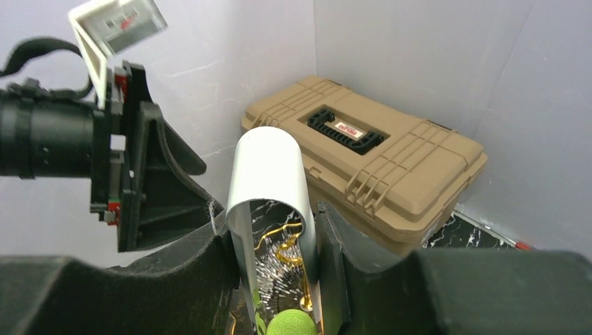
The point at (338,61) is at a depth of 0.731 m.
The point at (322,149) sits 0.529 m from the camera.
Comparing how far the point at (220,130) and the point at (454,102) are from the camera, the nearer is the point at (454,102).
